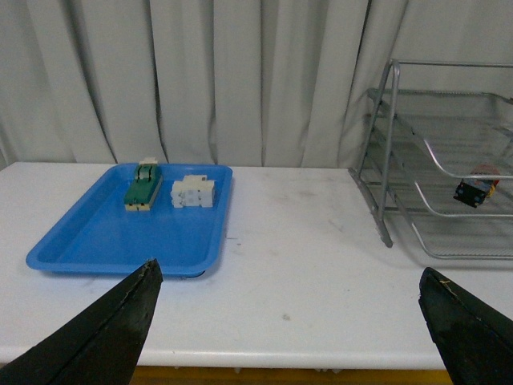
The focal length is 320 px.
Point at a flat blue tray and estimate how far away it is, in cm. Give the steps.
Location: (105, 241)
Opposite edges: (62, 216), (225, 221)
Apparent size = sqrt((225 - 62)**2 + (221 - 216)**2) = 163 px
Actual size ~ 26.7 cm
Depth = focal length * actual size / apparent size = 320 * 26.7 / 163 = 52.4 cm
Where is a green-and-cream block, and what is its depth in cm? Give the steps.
Location: (143, 187)
Opposite edges: (132, 182), (157, 192)
Apparent size = sqrt((157 - 132)**2 + (192 - 182)**2) = 27 px
Actual size ~ 5.3 cm
Depth = focal length * actual size / apparent size = 320 * 5.3 / 27 = 62.8 cm
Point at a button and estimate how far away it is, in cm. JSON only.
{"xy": [477, 190], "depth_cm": 46.1}
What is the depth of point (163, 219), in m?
0.569
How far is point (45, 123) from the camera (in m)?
0.695
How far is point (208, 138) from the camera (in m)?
0.699
